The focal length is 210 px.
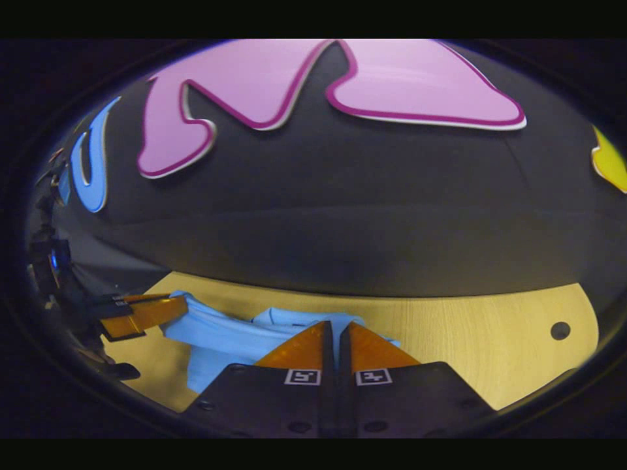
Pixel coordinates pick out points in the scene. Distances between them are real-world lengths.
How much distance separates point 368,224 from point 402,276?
0.12 metres

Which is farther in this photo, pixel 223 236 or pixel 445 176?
pixel 223 236

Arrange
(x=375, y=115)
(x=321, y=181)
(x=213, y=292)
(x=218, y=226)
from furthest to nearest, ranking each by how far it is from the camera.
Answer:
1. (x=213, y=292)
2. (x=218, y=226)
3. (x=321, y=181)
4. (x=375, y=115)

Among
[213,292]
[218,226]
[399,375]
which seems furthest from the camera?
[213,292]

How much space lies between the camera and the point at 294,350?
0.09m

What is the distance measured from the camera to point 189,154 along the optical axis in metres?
0.21

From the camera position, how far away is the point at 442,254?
235 mm

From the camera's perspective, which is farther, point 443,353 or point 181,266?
point 181,266

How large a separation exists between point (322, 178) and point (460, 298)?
1.160ft

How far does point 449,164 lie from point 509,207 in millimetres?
104

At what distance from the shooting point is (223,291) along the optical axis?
0.48 meters

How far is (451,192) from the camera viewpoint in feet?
0.58

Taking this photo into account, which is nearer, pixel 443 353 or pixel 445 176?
pixel 445 176

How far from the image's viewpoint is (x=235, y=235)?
306 mm

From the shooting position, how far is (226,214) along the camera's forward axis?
0.913ft

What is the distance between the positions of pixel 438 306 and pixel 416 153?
12.26 inches

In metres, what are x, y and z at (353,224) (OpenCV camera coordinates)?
(0.046, -0.014, 0.238)

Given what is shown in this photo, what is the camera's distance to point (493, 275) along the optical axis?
242 millimetres

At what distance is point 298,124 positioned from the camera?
17.0cm

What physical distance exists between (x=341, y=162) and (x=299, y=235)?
0.12 metres

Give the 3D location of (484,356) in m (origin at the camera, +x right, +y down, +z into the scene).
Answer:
(0.253, 0.212, 0.181)

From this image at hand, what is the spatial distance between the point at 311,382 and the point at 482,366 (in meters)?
0.31

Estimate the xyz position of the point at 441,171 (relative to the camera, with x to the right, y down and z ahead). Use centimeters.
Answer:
(12.2, -7.2, 16.5)
